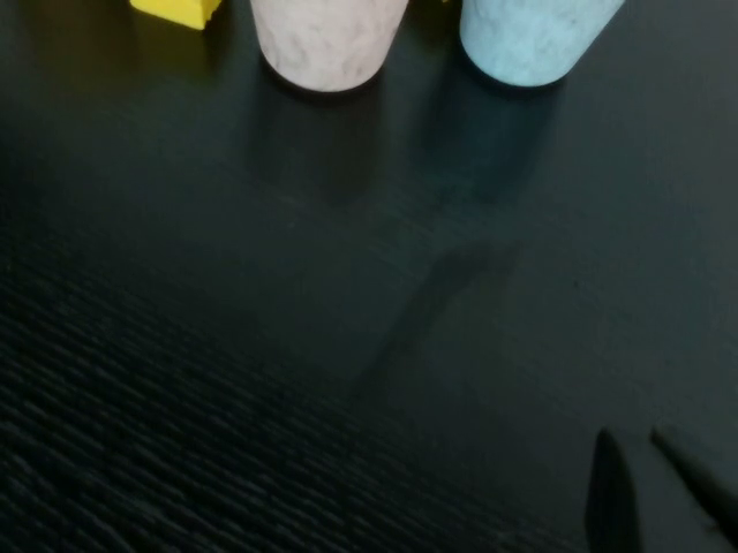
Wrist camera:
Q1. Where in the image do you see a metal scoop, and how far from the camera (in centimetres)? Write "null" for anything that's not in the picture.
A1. null

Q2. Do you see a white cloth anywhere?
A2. No.

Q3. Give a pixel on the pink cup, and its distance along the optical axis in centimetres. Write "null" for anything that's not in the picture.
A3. (329,47), 31 centimetres

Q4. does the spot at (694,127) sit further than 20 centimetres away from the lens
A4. Yes.

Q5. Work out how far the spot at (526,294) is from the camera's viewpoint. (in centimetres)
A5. 30

